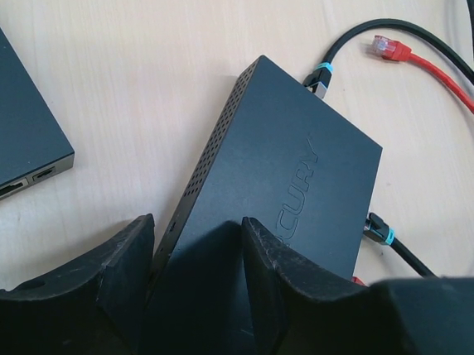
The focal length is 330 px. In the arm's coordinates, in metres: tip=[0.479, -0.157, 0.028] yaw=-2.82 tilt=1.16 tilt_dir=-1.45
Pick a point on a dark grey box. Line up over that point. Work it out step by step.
Dark grey box: pixel (5, 142)
Where the gripper would land: (198, 223)
Error right in the picture ≈ -0.078 m
Error up in the picture ≈ 0.025 m
Picture right, in the arm's axes = (cos(yaw), sin(yaw)) = (cos(-2.82), sin(-2.82)) = (-0.949, -0.316)
Picture up, in the arm's axes = (-sin(yaw), cos(yaw)) = (0.316, -0.949)
Move = error right × picture right + error up × picture up = -0.078 × (-0.949, -0.316) + 0.025 × (0.316, -0.949) = (0.082, 0.001) m
Goal = tip + move = (0.479, -0.157) + (0.082, 0.001) = (0.561, -0.156) m
Length of the move = √(0.082² + 0.001²) = 0.082 m
Lined up to begin with (within 0.02 m)? 0.082 ≥ 0.02, so no
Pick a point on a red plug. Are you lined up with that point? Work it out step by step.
Red plug: pixel (388, 49)
Where the gripper would land: (198, 223)
Error right in the picture ≈ 0.162 m
Error up in the picture ≈ 0.144 m
Picture right, in the arm's axes = (cos(yaw), sin(yaw)) = (cos(-2.82), sin(-2.82)) = (-0.949, -0.316)
Picture up, in the arm's axes = (-sin(yaw), cos(yaw)) = (0.316, -0.949)
Move = error right × picture right + error up × picture up = 0.162 × (-0.949, -0.316) + 0.144 × (0.316, -0.949) = (-0.108, -0.188) m
Goal = tip + move = (0.479, -0.157) + (-0.108, -0.188) = (0.371, -0.345) m
Length of the move = √((-0.108)² + (-0.188)²) = 0.217 m
Lined up (within 0.02 m)? 0.217 ≥ 0.02, so no
